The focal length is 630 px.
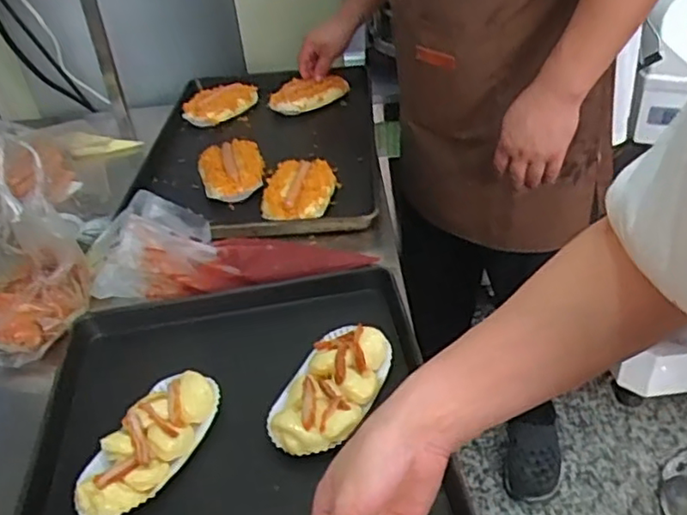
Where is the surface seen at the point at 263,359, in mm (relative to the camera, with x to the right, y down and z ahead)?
(-104, 132, 823)

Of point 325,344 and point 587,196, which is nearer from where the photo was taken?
point 325,344

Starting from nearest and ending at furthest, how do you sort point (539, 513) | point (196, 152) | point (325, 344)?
point (325, 344) → point (196, 152) → point (539, 513)

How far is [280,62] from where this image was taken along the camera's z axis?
2728mm

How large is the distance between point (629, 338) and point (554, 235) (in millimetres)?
695

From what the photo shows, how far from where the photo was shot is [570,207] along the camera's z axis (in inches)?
40.66

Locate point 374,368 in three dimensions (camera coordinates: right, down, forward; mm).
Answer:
(35, 123, 700)

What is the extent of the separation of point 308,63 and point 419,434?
1163 mm

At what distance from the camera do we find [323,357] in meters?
0.694

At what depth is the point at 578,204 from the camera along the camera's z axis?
40.69 inches

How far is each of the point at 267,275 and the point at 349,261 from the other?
0.376 feet

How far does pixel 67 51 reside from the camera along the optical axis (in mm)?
1753

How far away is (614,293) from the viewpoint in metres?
0.384

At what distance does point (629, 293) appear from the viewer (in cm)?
38.2

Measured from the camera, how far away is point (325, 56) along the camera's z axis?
142.3cm

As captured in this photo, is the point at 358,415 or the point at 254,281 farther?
the point at 254,281

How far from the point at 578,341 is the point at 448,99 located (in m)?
0.678

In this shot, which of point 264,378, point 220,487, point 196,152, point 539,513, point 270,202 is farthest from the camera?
point 539,513

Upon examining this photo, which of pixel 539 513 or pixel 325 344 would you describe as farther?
pixel 539 513

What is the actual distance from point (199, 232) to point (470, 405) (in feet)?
2.053

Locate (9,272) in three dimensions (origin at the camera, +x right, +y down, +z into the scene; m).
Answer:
(-0.446, 0.020, 0.845)

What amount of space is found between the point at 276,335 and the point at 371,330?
0.518ft

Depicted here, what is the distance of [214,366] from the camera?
0.829m
